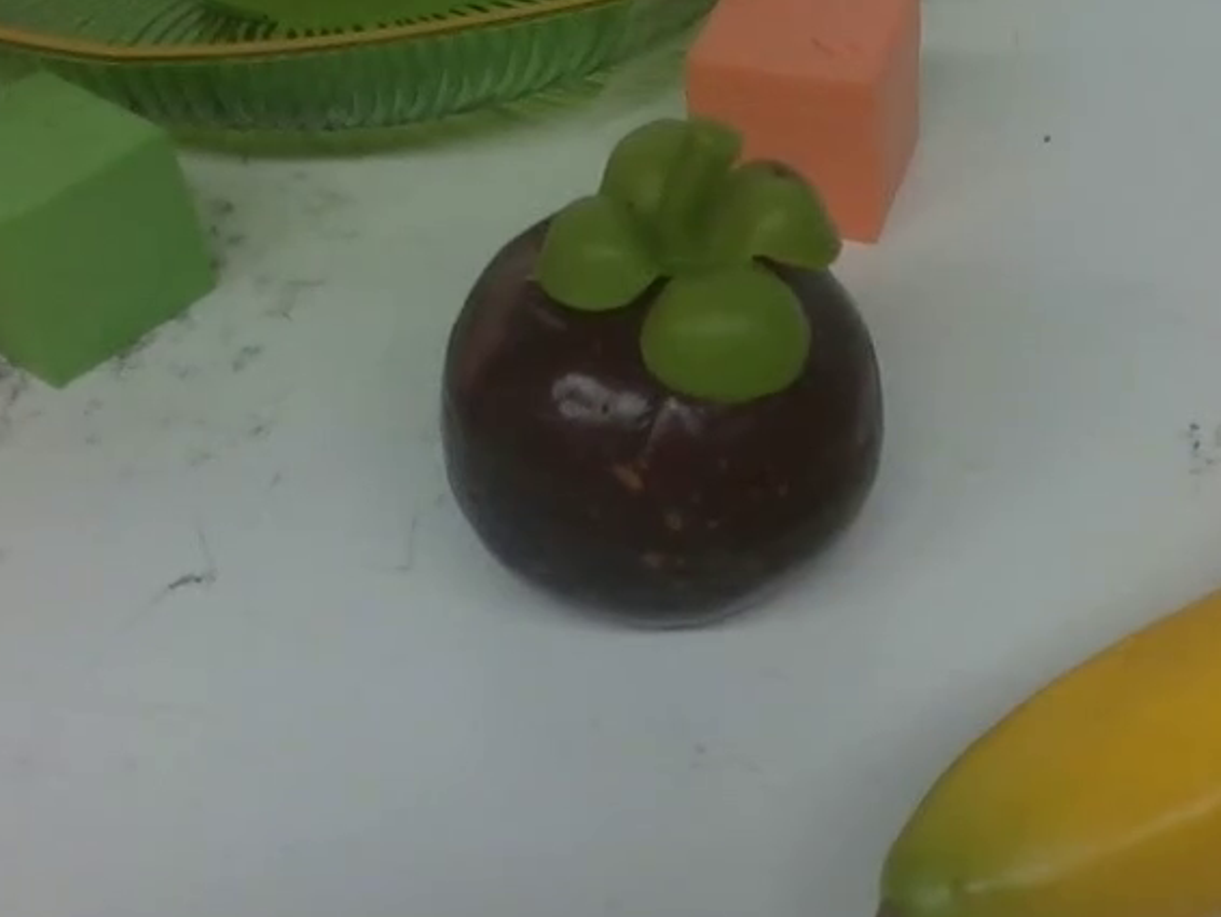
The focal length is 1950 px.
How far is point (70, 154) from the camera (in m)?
0.326
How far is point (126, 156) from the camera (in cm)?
32.7
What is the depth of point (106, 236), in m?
0.330
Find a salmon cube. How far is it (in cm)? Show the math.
Position in the image: (810, 93)
Edges: (685, 98), (918, 108)
Span in pixels = sqrt((918 - 685)**2 + (108 - 98)**2) = 233 px
Physical span ~ 4.4 cm
Depth = focal length * physical span / span in pixels = 1950 * 4.4 / 233 = 36.8 cm
